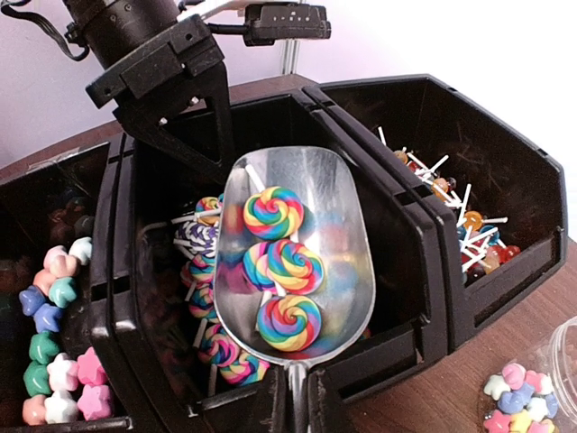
measured depth of the spot at pixel <134, 337> (inches): 3.5
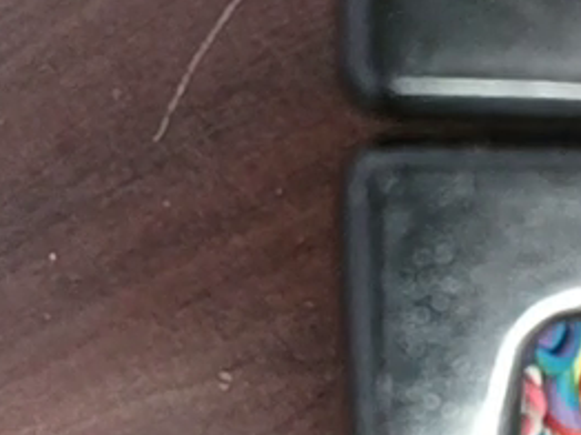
measured depth of the spot at pixel <92, 129> (inches): 6.7
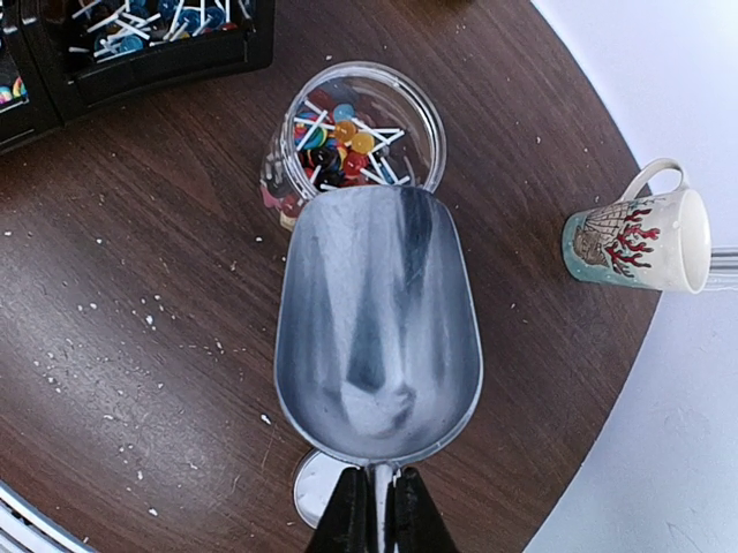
measured depth of the spot at pixel <412, 43> (inches): 11.9
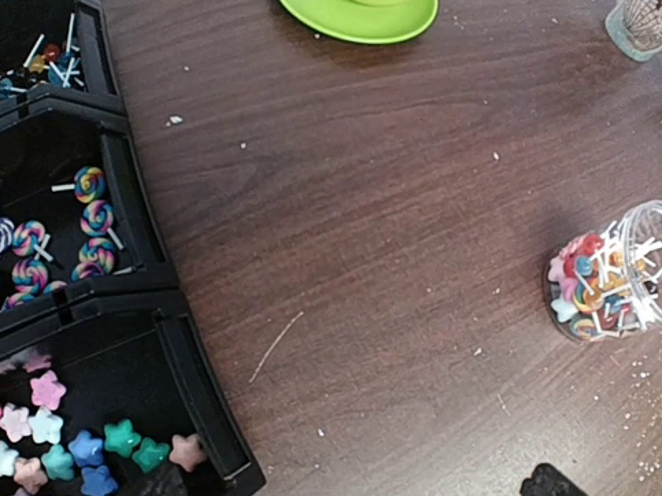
measured depth of the spot at pixel <424, 365> (inches): 11.7
